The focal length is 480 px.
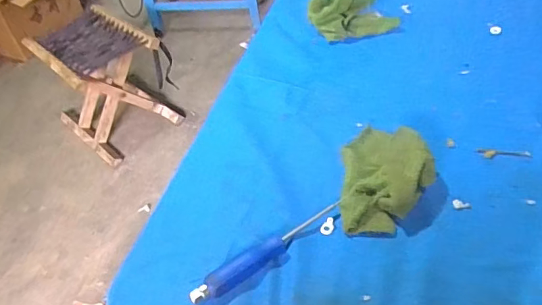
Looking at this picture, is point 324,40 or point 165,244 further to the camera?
point 324,40

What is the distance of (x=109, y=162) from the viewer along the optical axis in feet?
4.663

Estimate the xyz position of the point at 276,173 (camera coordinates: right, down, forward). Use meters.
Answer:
(0.006, 0.021, 0.490)

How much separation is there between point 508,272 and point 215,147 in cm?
30.3

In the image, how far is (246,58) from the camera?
64.0 centimetres

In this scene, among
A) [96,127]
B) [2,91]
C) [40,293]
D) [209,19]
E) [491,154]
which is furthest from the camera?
[209,19]

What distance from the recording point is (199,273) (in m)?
0.421

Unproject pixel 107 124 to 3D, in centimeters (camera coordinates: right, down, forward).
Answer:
(-48.7, -8.4, 143.8)

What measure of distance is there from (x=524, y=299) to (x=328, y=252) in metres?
0.156

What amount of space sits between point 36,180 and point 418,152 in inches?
49.42

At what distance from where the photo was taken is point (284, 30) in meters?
0.677

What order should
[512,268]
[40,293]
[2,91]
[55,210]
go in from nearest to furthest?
[512,268] < [40,293] < [55,210] < [2,91]

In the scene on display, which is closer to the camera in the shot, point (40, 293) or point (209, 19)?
point (40, 293)

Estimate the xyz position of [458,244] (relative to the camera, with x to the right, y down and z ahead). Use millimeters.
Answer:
(162, 80, 416)

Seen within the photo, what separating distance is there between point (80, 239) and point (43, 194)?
0.227 m

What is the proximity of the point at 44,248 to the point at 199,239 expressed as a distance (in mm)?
950

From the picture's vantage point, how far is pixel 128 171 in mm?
1382

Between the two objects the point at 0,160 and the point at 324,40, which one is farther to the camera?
the point at 0,160

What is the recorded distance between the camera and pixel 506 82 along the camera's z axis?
21.86 inches

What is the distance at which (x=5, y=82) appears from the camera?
1732 mm

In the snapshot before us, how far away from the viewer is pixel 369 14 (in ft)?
2.159

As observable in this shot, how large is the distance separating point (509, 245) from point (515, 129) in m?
0.150

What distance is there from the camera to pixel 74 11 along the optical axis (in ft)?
6.460
